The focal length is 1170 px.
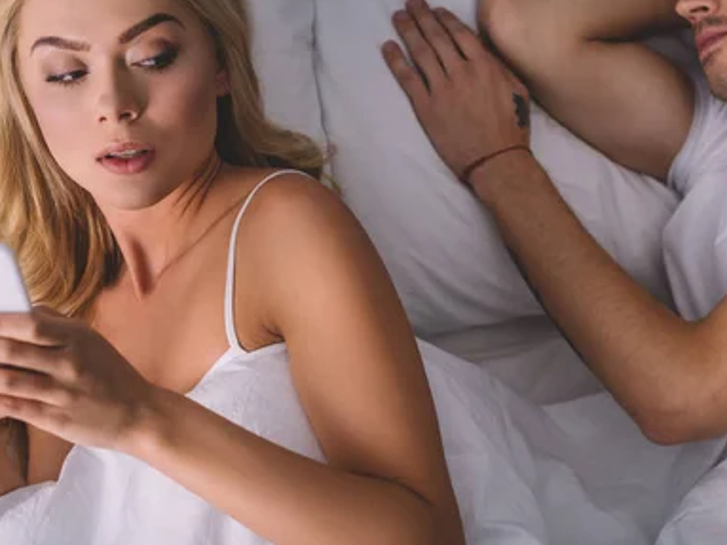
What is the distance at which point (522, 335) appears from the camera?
5.60 feet

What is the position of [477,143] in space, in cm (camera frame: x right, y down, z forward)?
(15, -17, 157)

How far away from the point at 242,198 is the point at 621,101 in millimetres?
599

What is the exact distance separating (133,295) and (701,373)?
0.69 m

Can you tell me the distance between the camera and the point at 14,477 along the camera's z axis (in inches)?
50.4

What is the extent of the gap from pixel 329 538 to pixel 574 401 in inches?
24.4

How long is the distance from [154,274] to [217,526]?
37cm

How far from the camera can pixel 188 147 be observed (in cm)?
125

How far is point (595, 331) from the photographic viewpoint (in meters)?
1.46

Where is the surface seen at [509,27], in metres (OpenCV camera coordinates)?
(0.20, -0.34, 1.61)

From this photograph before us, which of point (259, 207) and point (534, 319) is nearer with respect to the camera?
point (259, 207)

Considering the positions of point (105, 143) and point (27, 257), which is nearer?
point (105, 143)

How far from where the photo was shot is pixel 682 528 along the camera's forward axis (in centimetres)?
134

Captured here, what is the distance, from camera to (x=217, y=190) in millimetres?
1336

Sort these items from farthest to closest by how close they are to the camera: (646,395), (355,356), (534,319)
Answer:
(534,319) → (646,395) → (355,356)

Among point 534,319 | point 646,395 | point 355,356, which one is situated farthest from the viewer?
point 534,319

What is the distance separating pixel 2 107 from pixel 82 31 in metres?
0.22

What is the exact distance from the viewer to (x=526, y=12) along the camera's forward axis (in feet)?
5.27

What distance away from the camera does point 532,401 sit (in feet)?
5.35

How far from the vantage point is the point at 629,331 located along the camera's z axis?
1434 millimetres

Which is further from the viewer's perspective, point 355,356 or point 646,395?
point 646,395

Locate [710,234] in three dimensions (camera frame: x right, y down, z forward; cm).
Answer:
(47, -5, 157)

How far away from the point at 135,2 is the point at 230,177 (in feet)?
0.75
